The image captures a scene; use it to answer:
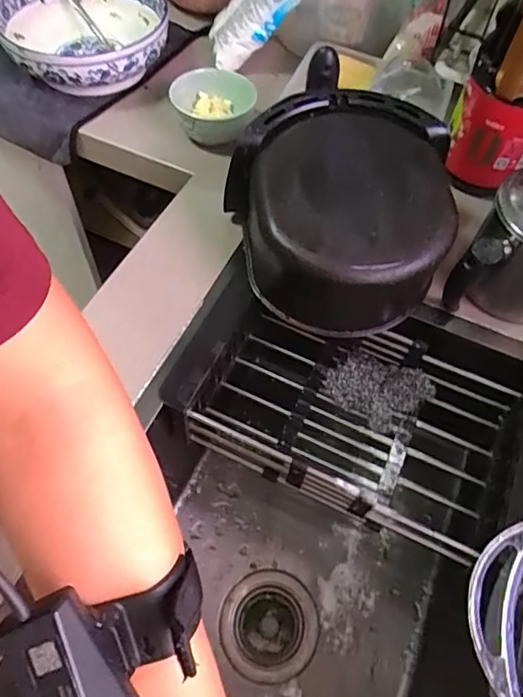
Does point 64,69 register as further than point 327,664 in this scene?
Yes

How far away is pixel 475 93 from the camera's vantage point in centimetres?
57.7

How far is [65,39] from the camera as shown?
2.429 feet

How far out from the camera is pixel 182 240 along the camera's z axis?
675 millimetres

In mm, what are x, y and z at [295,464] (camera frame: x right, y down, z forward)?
(31, 107, 479)

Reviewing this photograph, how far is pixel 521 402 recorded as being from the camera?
0.555 meters

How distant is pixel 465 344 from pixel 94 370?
1.420ft

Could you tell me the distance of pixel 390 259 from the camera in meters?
0.463

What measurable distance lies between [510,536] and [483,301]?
0.960ft

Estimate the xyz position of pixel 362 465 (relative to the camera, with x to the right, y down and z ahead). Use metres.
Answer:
(0.107, 0.124, 0.547)

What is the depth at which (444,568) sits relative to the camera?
1.917 feet

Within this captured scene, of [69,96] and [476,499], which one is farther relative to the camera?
[69,96]

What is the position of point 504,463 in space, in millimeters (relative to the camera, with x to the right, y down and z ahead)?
(259, 123, 552)

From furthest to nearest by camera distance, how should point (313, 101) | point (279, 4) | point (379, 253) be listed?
1. point (279, 4)
2. point (313, 101)
3. point (379, 253)

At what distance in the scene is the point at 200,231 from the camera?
0.677 m

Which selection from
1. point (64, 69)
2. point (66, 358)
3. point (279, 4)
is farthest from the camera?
point (279, 4)

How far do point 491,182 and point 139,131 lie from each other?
1.476 ft

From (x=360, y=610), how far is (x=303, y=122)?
21.11 inches

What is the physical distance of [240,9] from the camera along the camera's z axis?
2.401 feet

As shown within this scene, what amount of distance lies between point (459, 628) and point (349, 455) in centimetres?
22.1

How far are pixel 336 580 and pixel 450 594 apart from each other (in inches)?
4.95

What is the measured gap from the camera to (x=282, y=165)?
1.659ft
